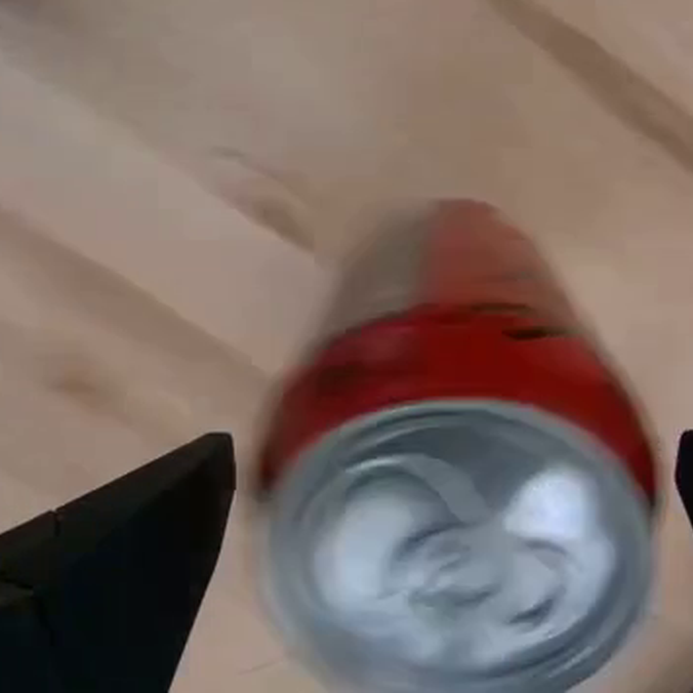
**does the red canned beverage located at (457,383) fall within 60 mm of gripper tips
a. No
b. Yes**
b

